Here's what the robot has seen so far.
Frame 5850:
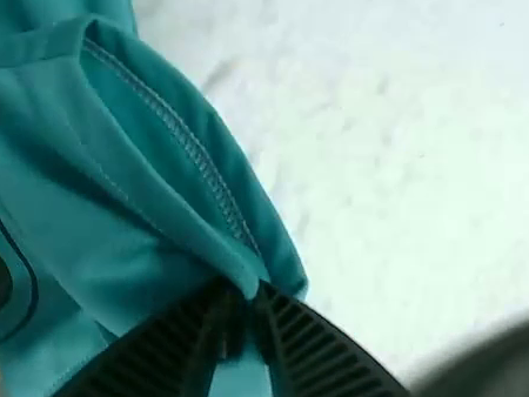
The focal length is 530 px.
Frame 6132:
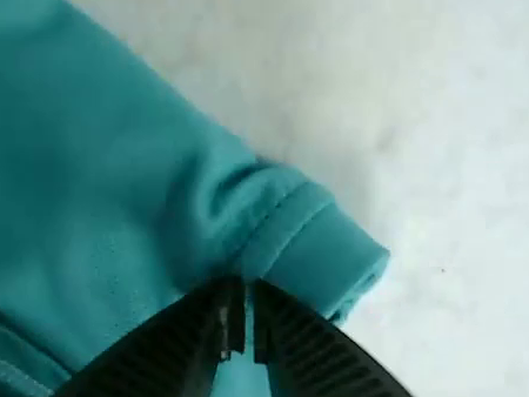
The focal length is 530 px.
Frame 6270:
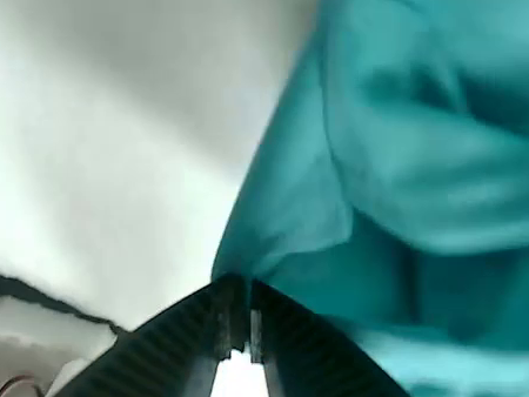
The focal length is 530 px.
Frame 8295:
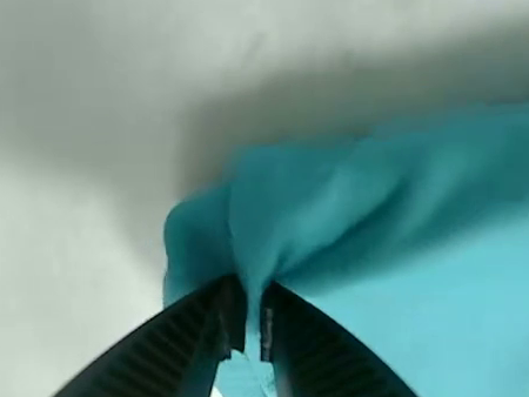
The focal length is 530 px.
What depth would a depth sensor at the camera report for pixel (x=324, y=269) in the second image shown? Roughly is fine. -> Approx. 130 mm
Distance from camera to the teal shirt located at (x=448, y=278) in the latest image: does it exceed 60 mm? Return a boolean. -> True
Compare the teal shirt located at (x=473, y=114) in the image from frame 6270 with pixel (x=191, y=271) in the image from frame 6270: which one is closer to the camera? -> The teal shirt located at (x=473, y=114) in the image from frame 6270
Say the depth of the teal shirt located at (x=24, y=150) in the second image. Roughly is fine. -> Approx. 128 mm
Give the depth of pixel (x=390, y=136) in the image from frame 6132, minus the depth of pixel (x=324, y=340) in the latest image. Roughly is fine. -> 27 mm
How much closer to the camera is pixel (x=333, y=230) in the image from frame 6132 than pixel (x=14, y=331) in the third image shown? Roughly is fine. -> 93 mm
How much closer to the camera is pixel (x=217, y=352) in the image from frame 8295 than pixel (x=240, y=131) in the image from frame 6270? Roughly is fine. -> 30 mm
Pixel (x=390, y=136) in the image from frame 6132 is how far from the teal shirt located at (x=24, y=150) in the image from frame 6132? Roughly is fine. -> Approx. 89 mm
